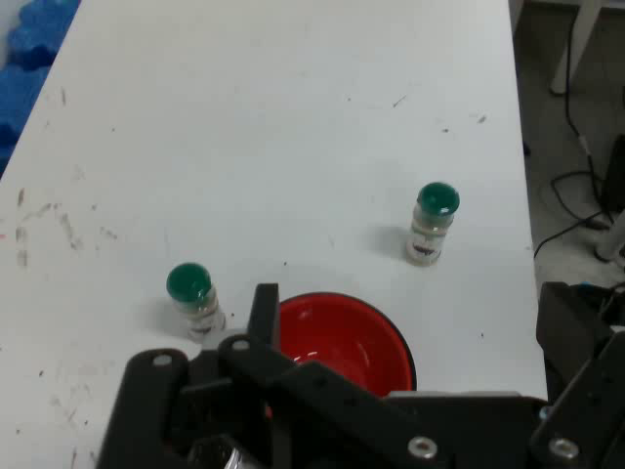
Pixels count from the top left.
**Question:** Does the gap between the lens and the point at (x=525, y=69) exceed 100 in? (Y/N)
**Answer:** N

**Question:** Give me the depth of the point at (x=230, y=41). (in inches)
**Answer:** roughly 31 in

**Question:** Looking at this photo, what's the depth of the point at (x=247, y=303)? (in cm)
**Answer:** roughly 60 cm

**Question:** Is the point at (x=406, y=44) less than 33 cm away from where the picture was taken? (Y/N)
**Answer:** N

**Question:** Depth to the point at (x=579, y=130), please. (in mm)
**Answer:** roughly 1364 mm

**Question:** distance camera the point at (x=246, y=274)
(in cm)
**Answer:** roughly 61 cm

